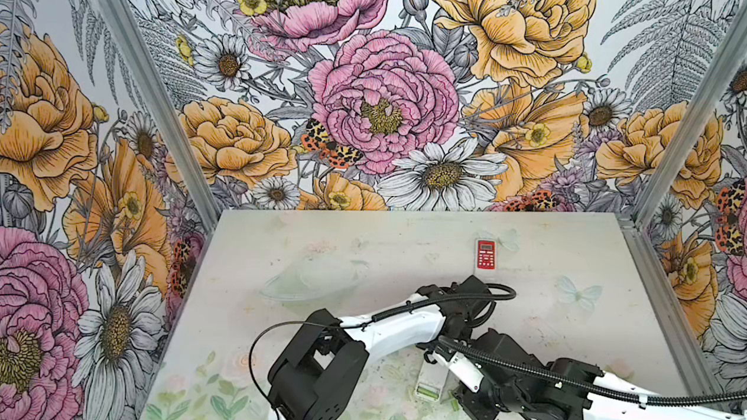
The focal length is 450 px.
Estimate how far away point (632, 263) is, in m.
1.151
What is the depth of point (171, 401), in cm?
91.1
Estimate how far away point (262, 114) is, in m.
1.034
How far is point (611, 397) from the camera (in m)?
0.514
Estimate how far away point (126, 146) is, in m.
0.899
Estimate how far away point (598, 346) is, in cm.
99.9
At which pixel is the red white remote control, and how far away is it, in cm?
(485, 248), 115.3 cm
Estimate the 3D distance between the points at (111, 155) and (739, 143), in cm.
124.0
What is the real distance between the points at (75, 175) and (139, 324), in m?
0.333
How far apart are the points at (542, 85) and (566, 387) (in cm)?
70.0
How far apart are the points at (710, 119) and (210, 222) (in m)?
1.268
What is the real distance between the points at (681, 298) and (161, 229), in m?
1.257
